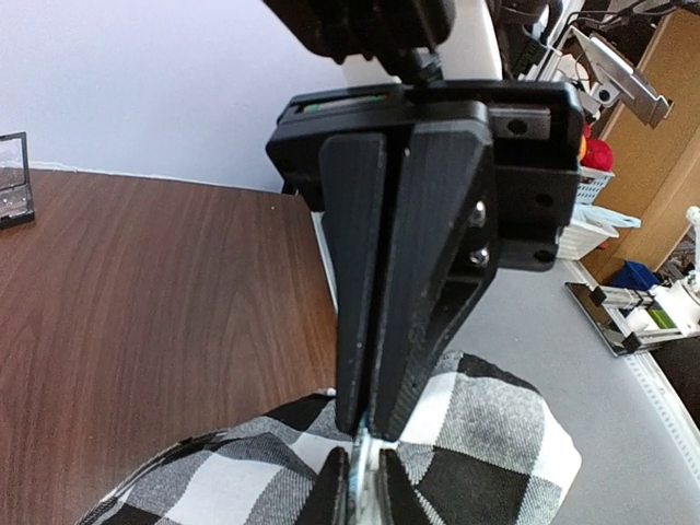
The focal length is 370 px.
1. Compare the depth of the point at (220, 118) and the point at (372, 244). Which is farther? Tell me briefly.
That would be the point at (220, 118).
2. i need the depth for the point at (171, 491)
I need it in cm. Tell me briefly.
The camera is 11.3 centimeters from the point at (171, 491).
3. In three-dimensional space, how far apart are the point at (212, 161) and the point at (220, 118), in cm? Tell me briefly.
Roughly 6.3 centimeters.
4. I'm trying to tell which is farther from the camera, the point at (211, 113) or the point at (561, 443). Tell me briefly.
Looks like the point at (211, 113).
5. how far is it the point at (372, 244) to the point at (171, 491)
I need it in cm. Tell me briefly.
Estimated: 12.2 centimeters.
